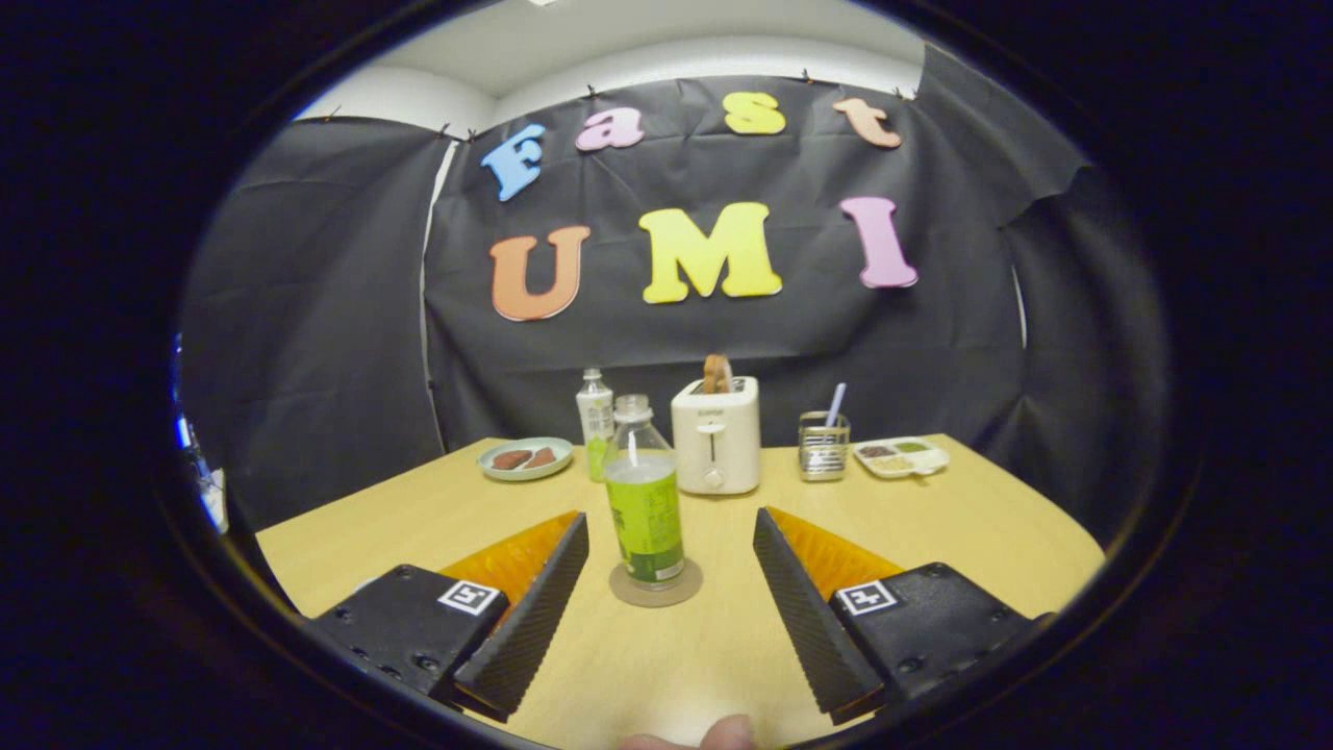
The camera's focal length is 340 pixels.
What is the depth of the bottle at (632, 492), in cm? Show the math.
Physical size ≈ 5.2 cm
Opposite edges: (608, 495), (676, 489)
Size in pixels = sqrt((676 - 608)^2 + (495 - 489)^2) = 68 px
Distance from the camera = focal length * physical size / size in pixels = 340 * 5.2 / 68 = 26.0 cm
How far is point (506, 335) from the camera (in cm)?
78.5
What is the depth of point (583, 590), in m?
0.244
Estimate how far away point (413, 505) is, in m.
0.361
